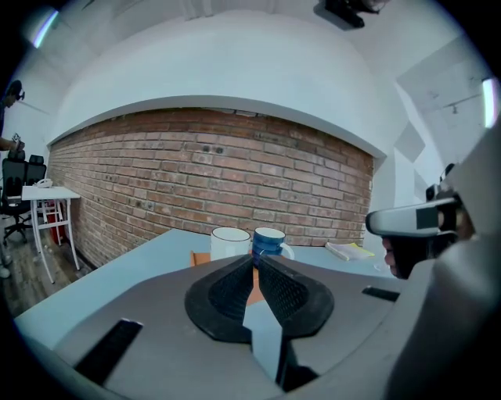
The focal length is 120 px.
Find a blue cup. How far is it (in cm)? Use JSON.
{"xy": [268, 241], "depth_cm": 24.0}
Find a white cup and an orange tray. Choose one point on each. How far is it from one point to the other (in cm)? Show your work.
White cup: pixel (228, 242), depth ≈ 19.0 cm
Orange tray: pixel (197, 258), depth ≈ 25.0 cm
Difference in the image plane ≈ 11.4 cm
Depth difference = 25.0 - 19.0 = 6.0 cm
Straight-line distance = √(difference in the image plane² + depth difference²) = √(11.4² + 6.0²) = 12.9 cm
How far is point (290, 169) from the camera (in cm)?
59.4
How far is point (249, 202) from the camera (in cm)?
58.4
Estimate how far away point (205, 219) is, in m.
0.571
